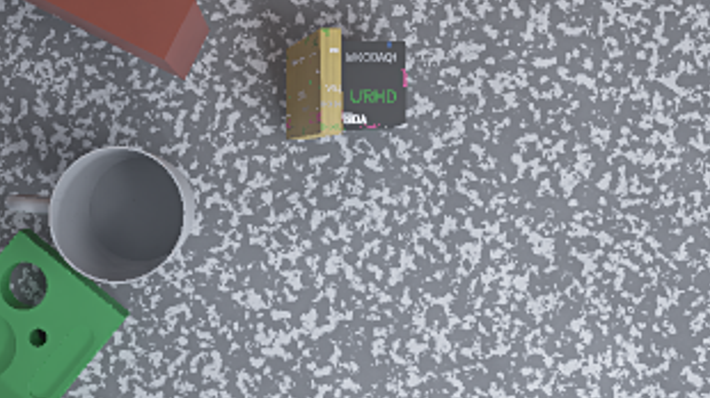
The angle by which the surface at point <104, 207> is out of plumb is 89 degrees.
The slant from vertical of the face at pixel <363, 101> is 90 degrees.
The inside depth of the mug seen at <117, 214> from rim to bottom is 4.5 inches.
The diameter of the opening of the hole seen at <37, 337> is 0.5 inches.
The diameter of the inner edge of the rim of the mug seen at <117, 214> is 3.4 inches.
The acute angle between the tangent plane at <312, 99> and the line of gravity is 13 degrees.
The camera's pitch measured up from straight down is 5 degrees.
